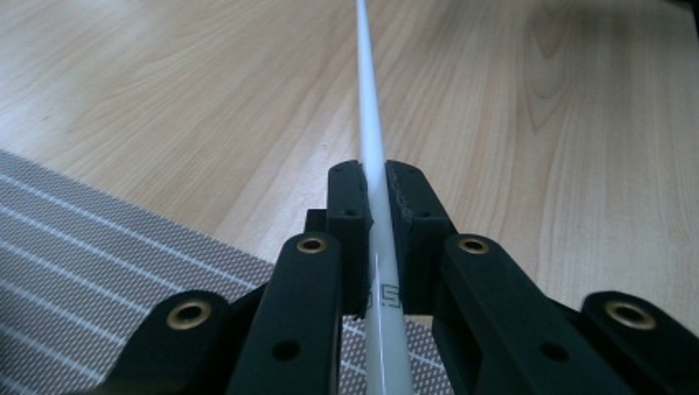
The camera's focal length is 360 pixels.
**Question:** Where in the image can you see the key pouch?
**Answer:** I can't spot any key pouch.

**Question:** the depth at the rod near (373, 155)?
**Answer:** 0.128 m

